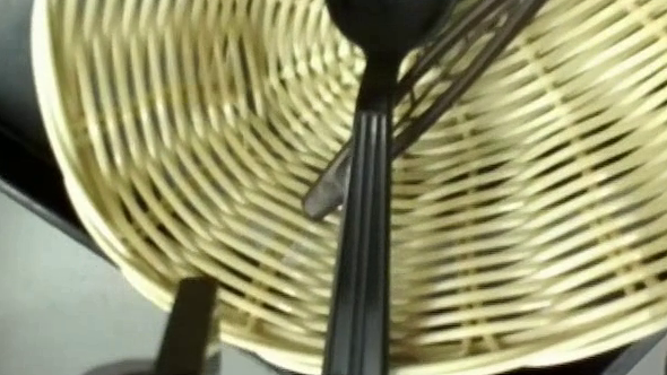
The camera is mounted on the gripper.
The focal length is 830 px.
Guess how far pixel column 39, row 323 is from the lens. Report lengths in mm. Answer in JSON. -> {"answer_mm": 1359}
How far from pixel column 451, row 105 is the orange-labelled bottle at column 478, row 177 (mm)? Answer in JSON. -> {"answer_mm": null}
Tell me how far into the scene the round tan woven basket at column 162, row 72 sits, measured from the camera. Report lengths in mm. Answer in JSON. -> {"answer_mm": 221}
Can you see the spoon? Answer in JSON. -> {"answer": true}
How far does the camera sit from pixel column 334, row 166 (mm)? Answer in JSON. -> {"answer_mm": 232}
